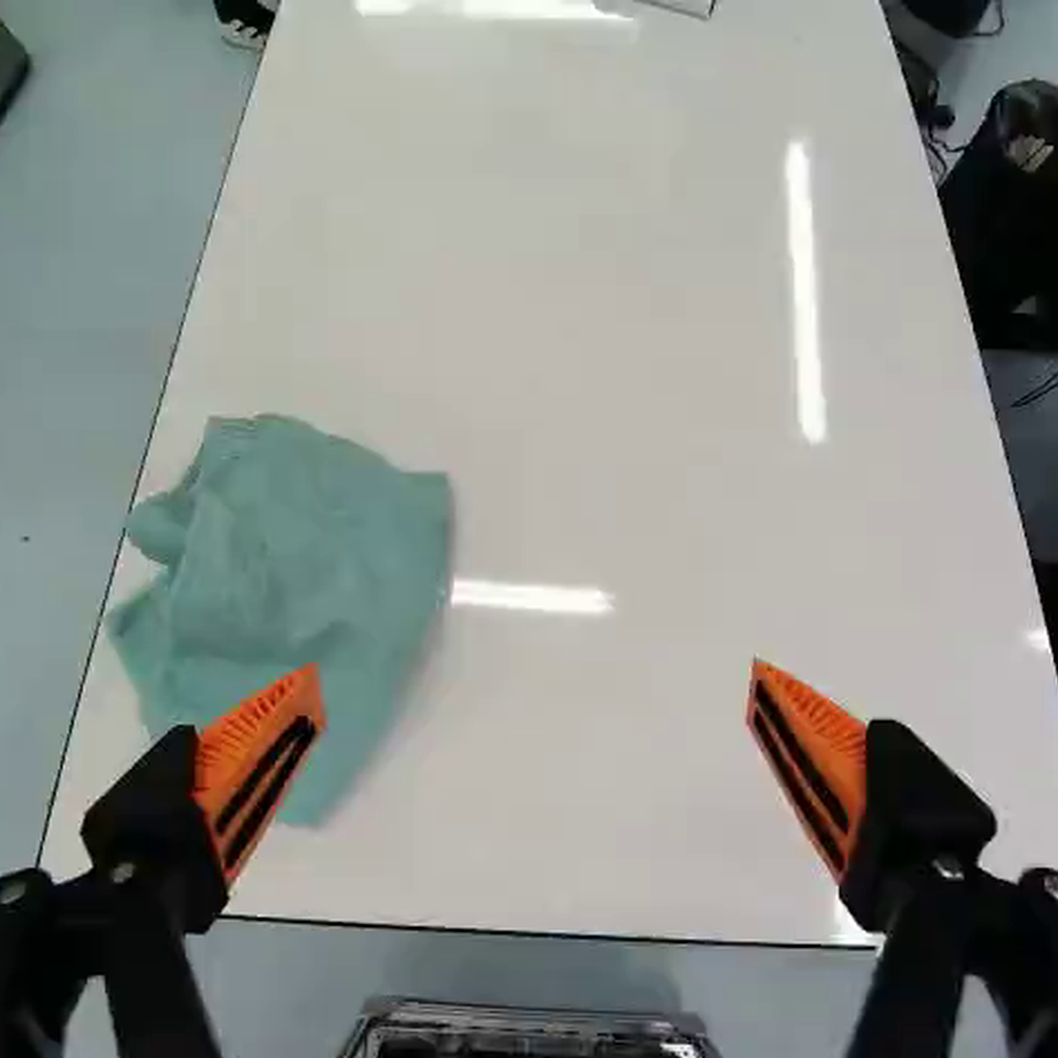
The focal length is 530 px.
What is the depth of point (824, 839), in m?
0.133
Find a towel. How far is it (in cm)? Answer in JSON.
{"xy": [289, 593], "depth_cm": 28.8}
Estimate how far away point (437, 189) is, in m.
0.441
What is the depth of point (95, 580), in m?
1.104
